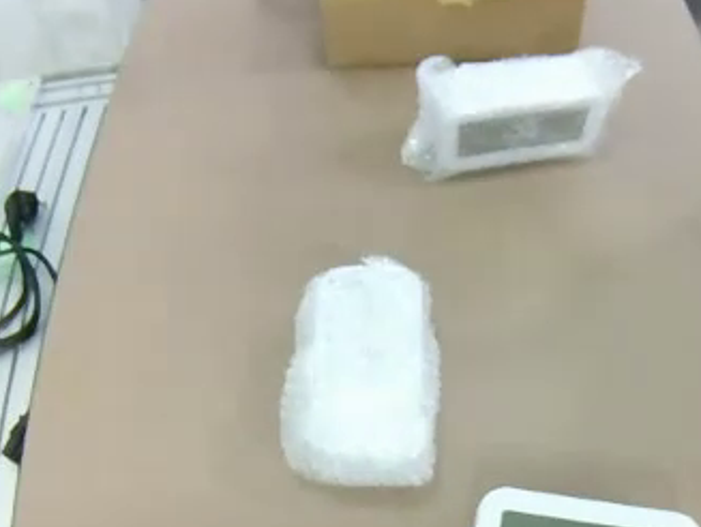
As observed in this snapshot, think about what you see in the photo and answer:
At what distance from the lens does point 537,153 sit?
63.7cm

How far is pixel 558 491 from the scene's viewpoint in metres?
0.48

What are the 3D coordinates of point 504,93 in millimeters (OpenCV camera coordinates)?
(116, -134, 593)

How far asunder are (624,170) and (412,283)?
0.802 ft

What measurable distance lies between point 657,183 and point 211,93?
1.373 ft

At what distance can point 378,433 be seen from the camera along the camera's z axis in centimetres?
45.0

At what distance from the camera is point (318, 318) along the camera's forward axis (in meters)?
0.51

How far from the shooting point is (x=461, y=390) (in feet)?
1.74

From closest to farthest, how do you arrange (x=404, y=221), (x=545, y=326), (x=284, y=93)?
(x=545, y=326), (x=404, y=221), (x=284, y=93)

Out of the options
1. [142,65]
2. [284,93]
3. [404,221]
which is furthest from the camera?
[142,65]

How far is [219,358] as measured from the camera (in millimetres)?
564

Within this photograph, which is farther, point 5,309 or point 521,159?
point 5,309

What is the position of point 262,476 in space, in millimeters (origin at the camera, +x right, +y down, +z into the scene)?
(-61, 140, 507)

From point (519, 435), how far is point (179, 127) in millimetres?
421

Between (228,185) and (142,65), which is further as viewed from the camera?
(142,65)

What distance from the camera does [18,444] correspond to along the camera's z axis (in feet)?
2.19

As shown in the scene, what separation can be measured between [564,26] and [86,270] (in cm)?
47.4

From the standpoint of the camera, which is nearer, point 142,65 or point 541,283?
point 541,283

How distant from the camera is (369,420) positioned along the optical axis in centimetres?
45.4

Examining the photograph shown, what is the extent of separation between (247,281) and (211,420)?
11.7cm

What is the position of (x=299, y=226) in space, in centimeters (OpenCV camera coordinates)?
(-4.2, -3.1, 63.0)

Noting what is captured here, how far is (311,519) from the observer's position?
0.49m

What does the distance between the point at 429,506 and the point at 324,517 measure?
69mm
